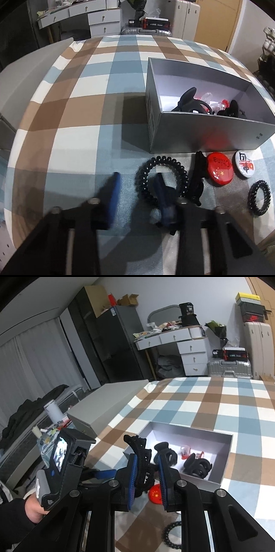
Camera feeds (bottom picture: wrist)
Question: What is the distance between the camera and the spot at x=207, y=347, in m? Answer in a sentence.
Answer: The spot at x=207, y=347 sits 1.235m from the camera.

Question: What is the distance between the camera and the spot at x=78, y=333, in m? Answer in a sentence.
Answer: The spot at x=78, y=333 sits 2.216m from the camera.

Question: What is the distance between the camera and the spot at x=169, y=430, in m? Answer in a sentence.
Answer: The spot at x=169, y=430 sits 0.265m from the camera.

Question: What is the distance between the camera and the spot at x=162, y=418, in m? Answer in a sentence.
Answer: The spot at x=162, y=418 sits 0.391m from the camera.

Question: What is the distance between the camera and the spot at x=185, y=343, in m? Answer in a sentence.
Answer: The spot at x=185, y=343 sits 1.292m from the camera.

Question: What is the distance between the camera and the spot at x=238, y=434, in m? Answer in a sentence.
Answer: The spot at x=238, y=434 sits 0.228m from the camera.

